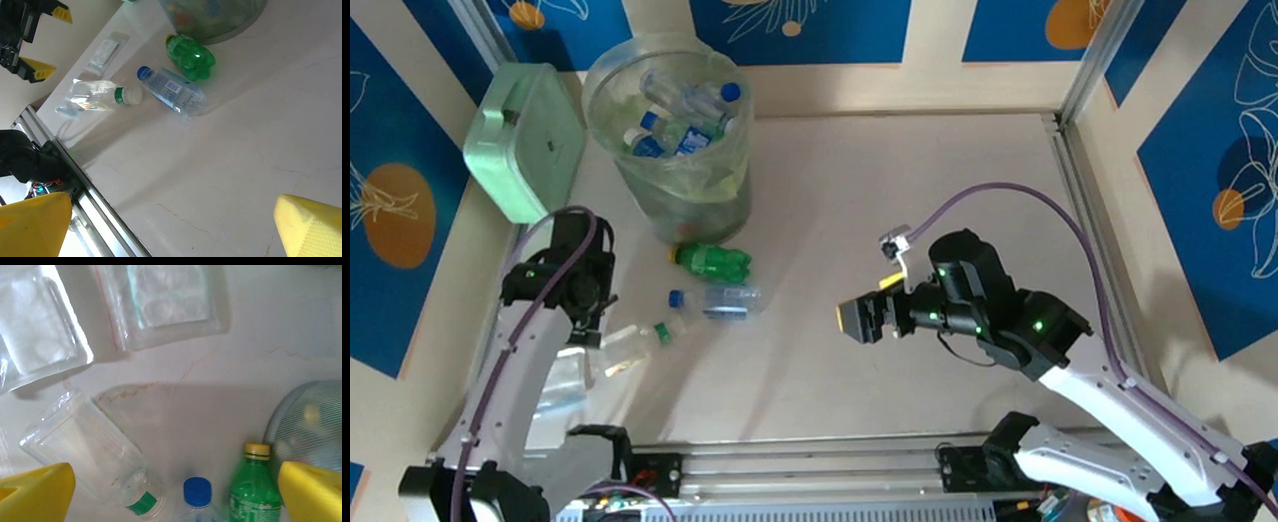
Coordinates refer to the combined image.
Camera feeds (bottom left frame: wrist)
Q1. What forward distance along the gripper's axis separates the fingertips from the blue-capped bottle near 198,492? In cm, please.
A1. Approx. 8.9 centimetres.

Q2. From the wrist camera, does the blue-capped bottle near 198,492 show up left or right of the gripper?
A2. Right.

